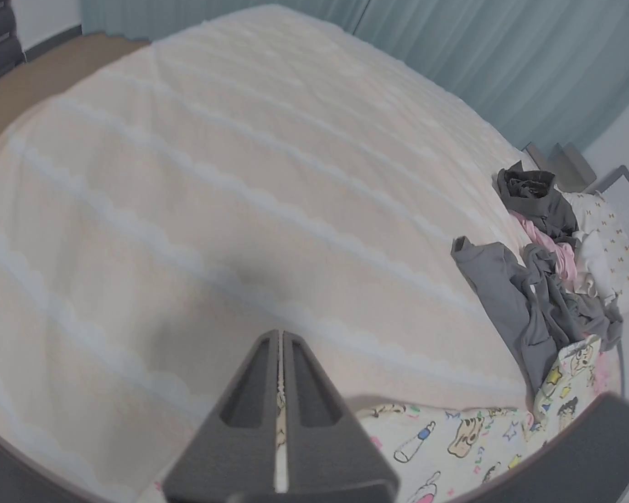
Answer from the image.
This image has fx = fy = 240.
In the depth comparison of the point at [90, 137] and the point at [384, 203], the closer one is the point at [90, 137].
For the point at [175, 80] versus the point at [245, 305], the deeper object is the point at [175, 80].
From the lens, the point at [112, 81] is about 174 mm away.
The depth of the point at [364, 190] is 249 mm.
